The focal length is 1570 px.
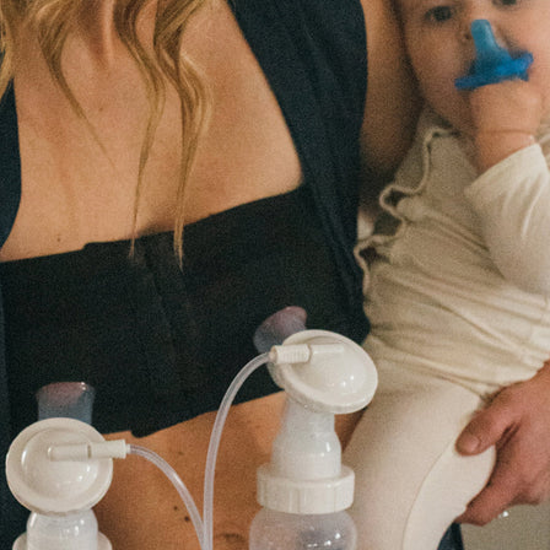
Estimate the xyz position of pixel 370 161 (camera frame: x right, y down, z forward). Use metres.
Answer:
(0.08, -0.09, 1.31)

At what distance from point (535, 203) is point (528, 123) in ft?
0.22

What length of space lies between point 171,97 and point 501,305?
32 centimetres

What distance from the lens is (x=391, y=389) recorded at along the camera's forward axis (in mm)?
1212

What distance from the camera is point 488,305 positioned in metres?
1.24

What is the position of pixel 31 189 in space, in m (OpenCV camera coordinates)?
(-0.16, -0.06, 1.05)

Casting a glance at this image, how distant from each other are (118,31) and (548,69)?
0.38m

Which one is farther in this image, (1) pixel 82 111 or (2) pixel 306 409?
(1) pixel 82 111

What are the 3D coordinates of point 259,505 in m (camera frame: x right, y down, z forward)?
(-0.01, 0.16, 1.08)

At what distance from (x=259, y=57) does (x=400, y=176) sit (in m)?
0.21

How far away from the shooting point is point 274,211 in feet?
3.66

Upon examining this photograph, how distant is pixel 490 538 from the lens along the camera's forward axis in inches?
110

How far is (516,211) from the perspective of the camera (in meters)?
1.18

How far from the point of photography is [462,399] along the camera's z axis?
1.20 m

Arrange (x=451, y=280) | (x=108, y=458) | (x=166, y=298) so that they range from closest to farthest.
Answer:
(x=108, y=458), (x=166, y=298), (x=451, y=280)

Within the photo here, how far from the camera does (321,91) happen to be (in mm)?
1168

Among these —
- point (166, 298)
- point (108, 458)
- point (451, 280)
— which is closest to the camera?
point (108, 458)

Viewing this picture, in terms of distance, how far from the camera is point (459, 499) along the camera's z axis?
3.80 ft

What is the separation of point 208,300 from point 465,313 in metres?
0.25

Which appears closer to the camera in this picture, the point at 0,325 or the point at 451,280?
the point at 0,325

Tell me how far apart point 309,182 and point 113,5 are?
0.61 ft

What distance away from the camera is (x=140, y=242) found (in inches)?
42.2

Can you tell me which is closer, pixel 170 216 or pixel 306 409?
pixel 306 409
